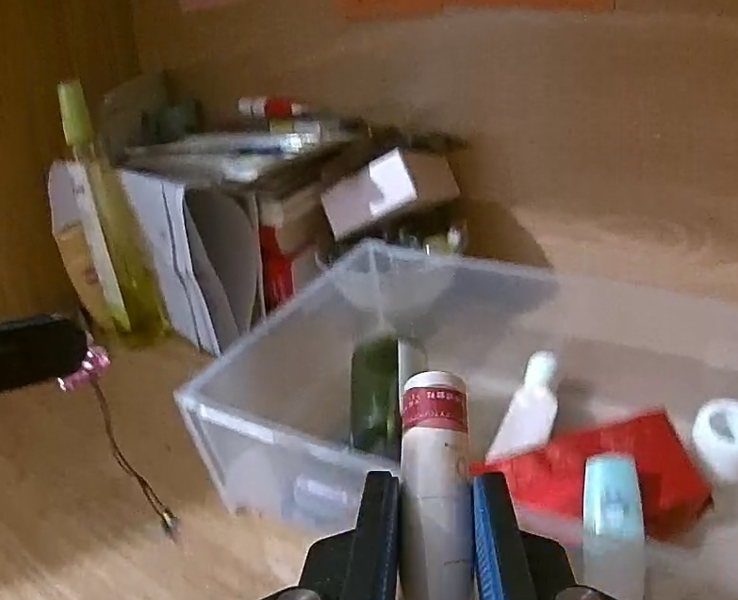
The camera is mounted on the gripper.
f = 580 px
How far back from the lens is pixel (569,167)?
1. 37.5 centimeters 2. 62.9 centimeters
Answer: 1.
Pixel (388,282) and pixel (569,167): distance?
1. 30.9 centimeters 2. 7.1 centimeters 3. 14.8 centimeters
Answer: 3.
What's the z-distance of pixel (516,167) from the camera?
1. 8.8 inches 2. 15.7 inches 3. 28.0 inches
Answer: 2.
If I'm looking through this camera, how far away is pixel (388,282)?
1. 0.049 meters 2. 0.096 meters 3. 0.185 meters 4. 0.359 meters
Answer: 4.
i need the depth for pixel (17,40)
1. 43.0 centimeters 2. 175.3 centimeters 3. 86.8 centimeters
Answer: 1.
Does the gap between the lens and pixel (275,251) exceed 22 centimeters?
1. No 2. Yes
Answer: 2.
